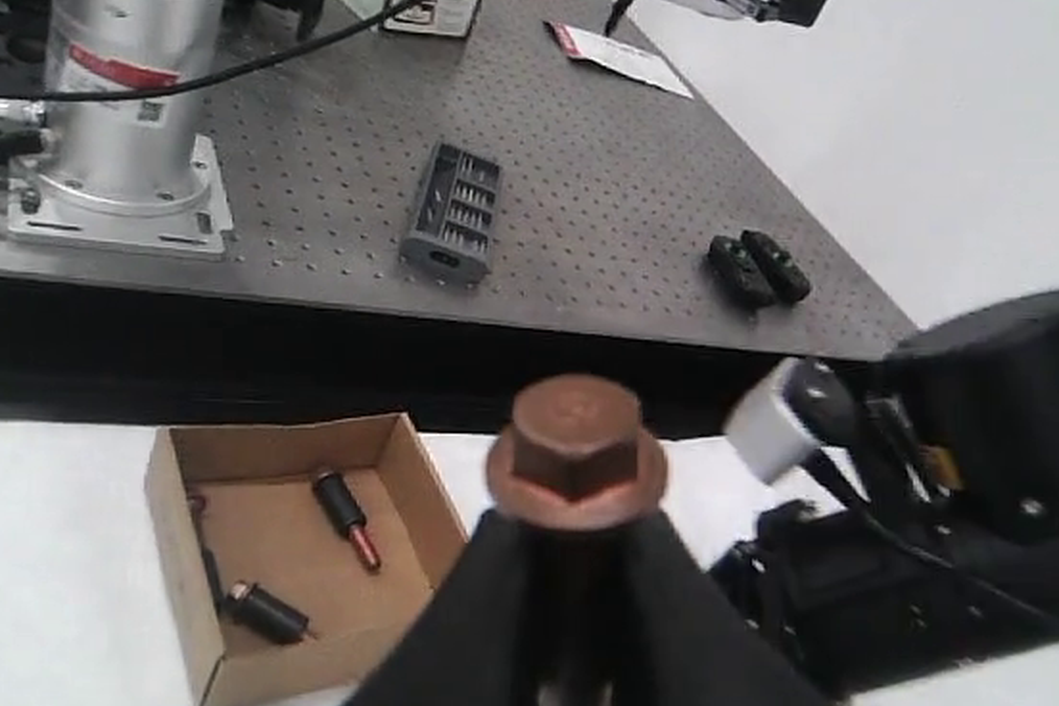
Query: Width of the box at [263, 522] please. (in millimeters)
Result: ~153 mm
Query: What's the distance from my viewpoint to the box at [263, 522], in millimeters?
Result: ~544 mm
